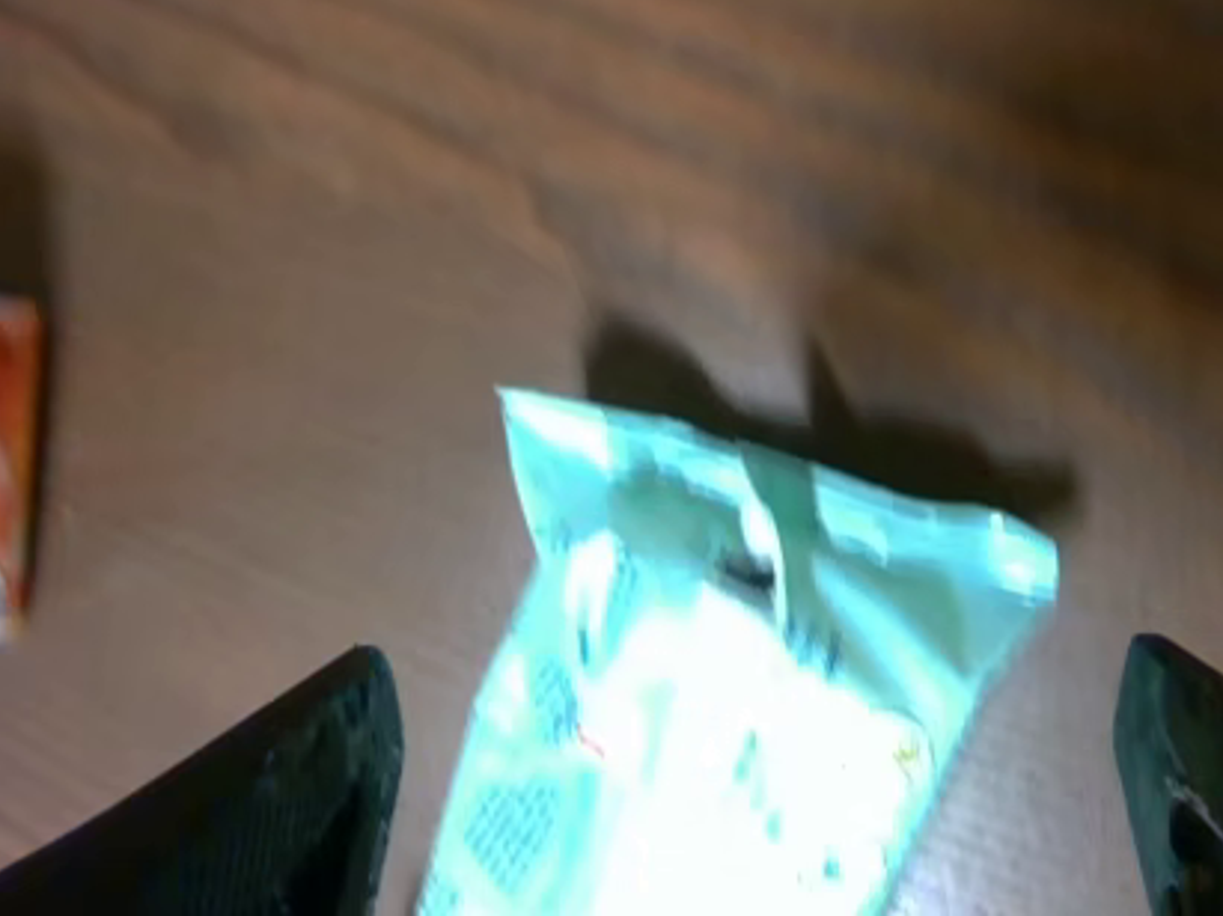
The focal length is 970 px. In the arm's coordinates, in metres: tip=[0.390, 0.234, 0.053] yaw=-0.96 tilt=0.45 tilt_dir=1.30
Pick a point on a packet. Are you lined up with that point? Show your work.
Packet: at (772, 623)
Where the gripper would land: (824, 609)
Error right in the picture ≈ -0.006 m
Error up in the picture ≈ -0.002 m
Picture right, in the arm's axes = (cos(yaw), sin(yaw)) = (cos(-0.96), sin(-0.96)) = (0.574, -0.819)
Picture up, in the arm's axes = (-sin(yaw), cos(yaw)) = (0.819, 0.574)
Move = error right * picture right + error up * picture up = -0.006 * (0.574, -0.819) + (-0.002) * (0.819, 0.574) = (-0.005, 0.004) m
Target = tip + move = (0.390, 0.234) + (-0.005, 0.004) = (0.385, 0.238) m
Distance to move = sqrt((-0.005)^2 + 0.004^2) = 0.006 m
Lined up (within 0.02 m)? 0.006 < 0.02, so yes
